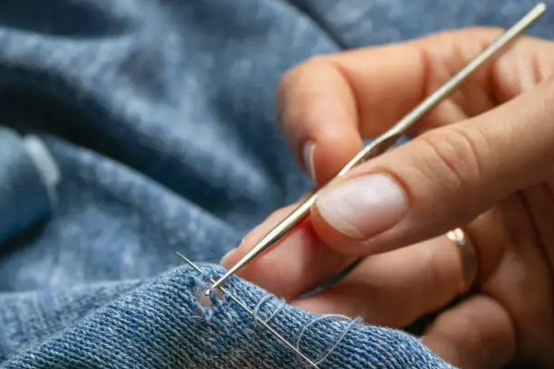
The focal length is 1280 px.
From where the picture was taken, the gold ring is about 30.5 cm away.
